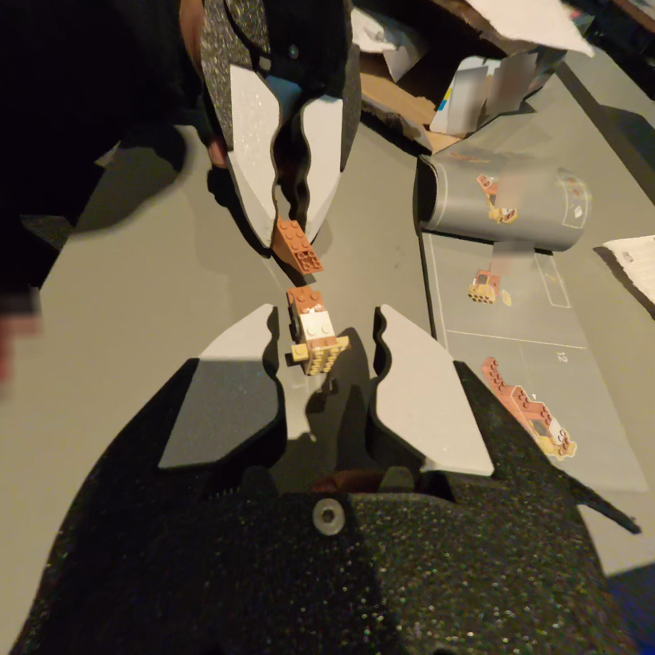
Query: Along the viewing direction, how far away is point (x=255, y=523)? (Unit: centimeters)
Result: About 5 cm
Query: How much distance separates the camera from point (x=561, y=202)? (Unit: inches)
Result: About 9 in
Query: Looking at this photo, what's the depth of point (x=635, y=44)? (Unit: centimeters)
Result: About 159 cm
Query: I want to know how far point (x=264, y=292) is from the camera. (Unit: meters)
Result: About 0.18 m
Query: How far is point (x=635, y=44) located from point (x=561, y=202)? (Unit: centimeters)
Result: About 260 cm
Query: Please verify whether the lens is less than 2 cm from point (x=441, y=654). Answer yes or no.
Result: No
